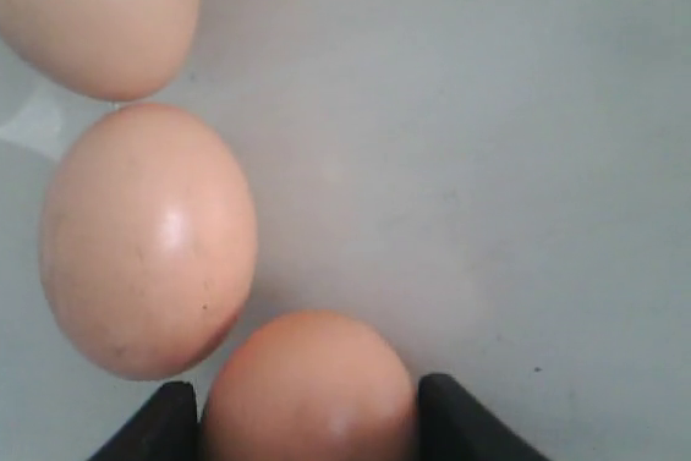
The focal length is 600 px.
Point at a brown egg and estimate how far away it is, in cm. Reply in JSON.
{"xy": [148, 218], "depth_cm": 10.4}
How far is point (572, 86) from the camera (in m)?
0.101
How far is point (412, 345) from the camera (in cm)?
13.3
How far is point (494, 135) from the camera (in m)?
0.110
